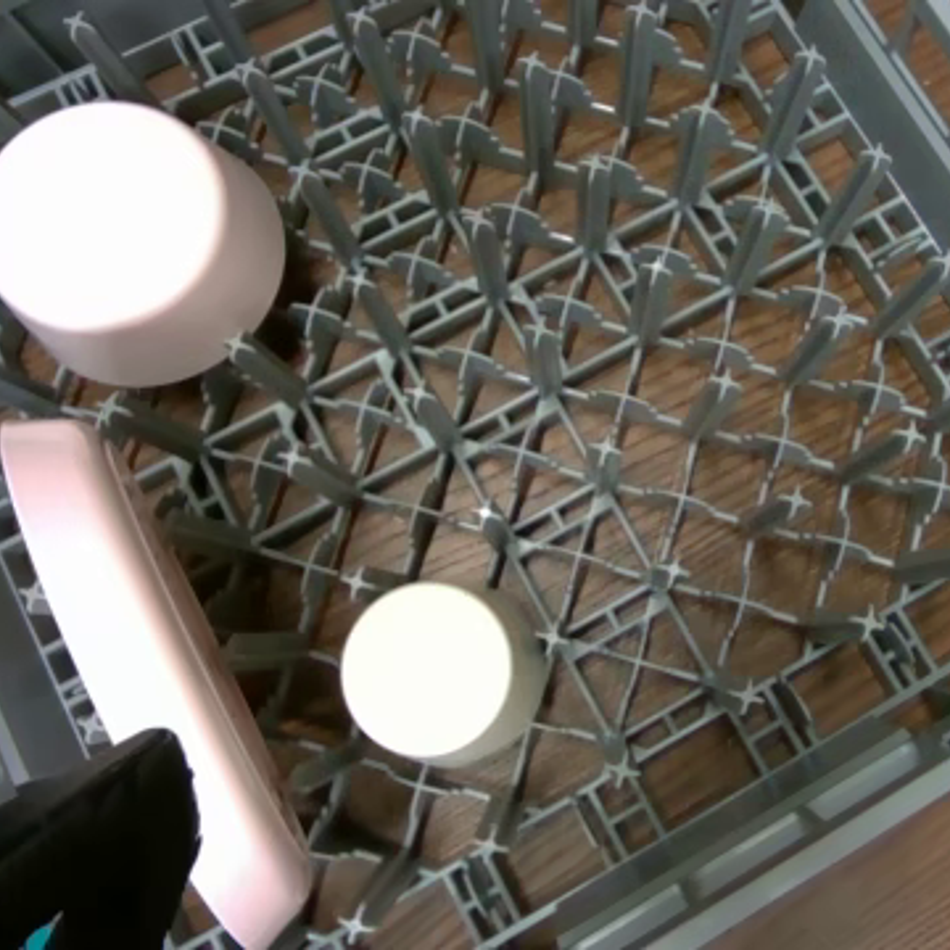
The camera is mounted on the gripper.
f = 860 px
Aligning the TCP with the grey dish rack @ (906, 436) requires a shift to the right.
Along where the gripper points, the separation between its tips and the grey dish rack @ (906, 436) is 10.5 in.
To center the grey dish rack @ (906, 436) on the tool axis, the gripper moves 5.1 in right and 2.6 in down.
